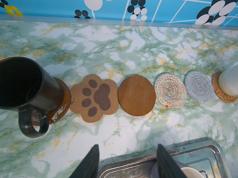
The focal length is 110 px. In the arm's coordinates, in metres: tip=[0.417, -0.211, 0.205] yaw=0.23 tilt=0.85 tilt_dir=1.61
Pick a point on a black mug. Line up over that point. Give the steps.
Black mug: pixel (20, 85)
Going straight down, the gripper lands at: (109, 138)
Error right in the image: about -0.188 m
Error up in the image: about 0.097 m
Image right, in the arm's axes = (cos(yaw), sin(yaw)) = (cos(0.23), sin(0.23)) = (0.974, 0.228)
Image up, in the arm's axes = (-sin(yaw), cos(yaw)) = (-0.228, 0.974)
Move = error right * image right + error up * image up = -0.188 * (0.974, 0.228) + 0.097 * (-0.228, 0.974) = (-0.205, 0.052) m
New position = tip + move = (0.417, -0.211) + (-0.205, 0.052) = (0.212, -0.159) m
Distance to move = sqrt((-0.205)^2 + 0.052^2) = 0.211 m
Already lined up (within 0.02 m)? 0.211 >= 0.02, so no
